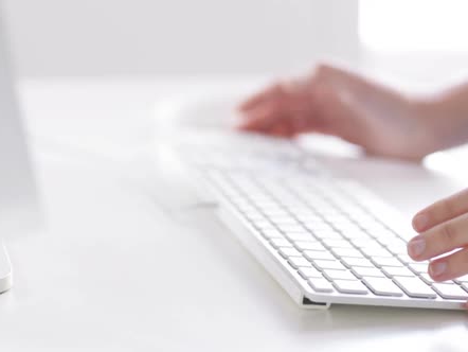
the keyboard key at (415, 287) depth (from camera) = 42.1cm
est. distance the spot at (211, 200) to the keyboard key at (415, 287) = 12.3cm
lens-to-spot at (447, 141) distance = 62.3cm
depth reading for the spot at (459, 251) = 43.0cm
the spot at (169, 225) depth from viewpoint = 50.0cm
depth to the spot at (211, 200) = 51.8cm
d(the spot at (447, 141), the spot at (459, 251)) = 20.2cm
